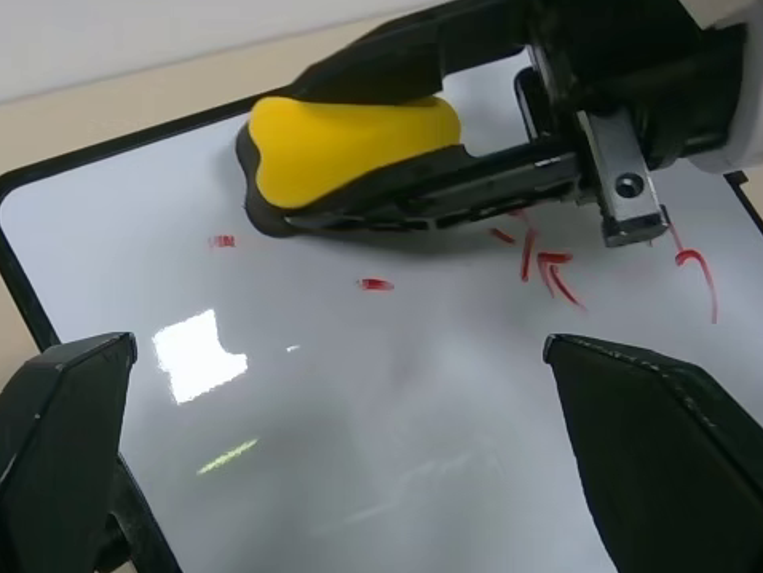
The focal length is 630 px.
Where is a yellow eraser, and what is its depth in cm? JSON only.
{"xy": [372, 139], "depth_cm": 16.3}
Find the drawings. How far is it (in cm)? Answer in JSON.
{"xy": [546, 257], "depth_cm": 19.2}
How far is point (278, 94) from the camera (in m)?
0.175
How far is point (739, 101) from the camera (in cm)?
14.3
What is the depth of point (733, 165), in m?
0.157
